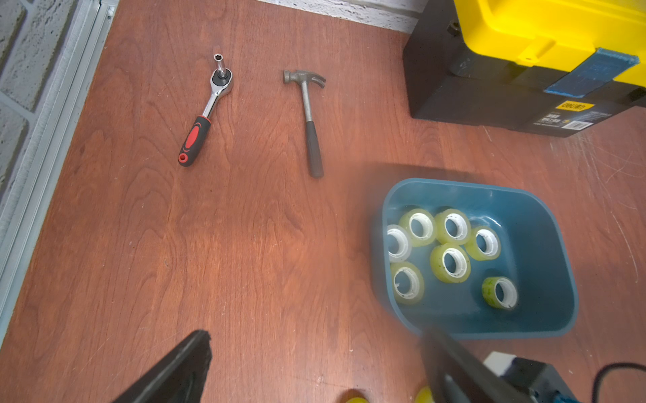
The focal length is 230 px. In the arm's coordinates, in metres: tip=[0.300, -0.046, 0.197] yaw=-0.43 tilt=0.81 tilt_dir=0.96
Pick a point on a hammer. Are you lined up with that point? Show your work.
Hammer: at (301, 76)
Where the gripper would land if lowered vertically: (290, 304)
Error right in the image ≈ 0.005 m
Error up in the image ≈ 0.309 m
Image right, in the arm's axes = (cos(yaw), sin(yaw)) = (cos(-0.43), sin(-0.43)) = (0.909, -0.417)
Image up, in the arm's axes = (-sin(yaw), cos(yaw)) = (0.417, 0.909)
Move = error right × image right + error up × image up = 0.005 × (0.909, -0.417) + 0.309 × (0.417, 0.909) = (0.133, 0.279) m
New position = tip + move = (0.300, -0.046) + (0.133, 0.279) = (0.433, 0.233) m
Length of the move = √(0.133² + 0.279²) = 0.309 m
Lined up (within 0.02 m)? 0.309 ≥ 0.02, so no
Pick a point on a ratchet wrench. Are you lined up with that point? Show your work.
Ratchet wrench: at (220, 77)
Where the gripper would land if lowered vertically: (290, 304)
Error right in the image ≈ -0.111 m
Error up in the image ≈ 0.287 m
Image right, in the arm's axes = (cos(yaw), sin(yaw)) = (cos(-0.43), sin(-0.43)) = (0.909, -0.417)
Image up, in the arm's axes = (-sin(yaw), cos(yaw)) = (0.417, 0.909)
Move = error right × image right + error up × image up = -0.111 × (0.909, -0.417) + 0.287 × (0.417, 0.909) = (0.019, 0.307) m
New position = tip + move = (0.300, -0.046) + (0.019, 0.307) = (0.319, 0.261) m
Length of the move = √(0.019² + 0.307²) = 0.308 m
Lined up (within 0.02 m)? 0.308 ≥ 0.02, so no
